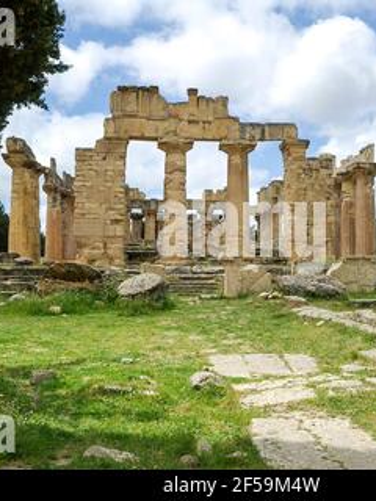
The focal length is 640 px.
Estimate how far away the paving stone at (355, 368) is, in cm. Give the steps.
Opposite edges: (340, 369), (367, 367)
Physical size ≈ 32.8 cm
Size in the image = √((367 - 340)² + (369 - 367)²) = 27 px
Depth = focal length · physical size / size in the image = 640 · 32.8 / 27 = 777.5 cm
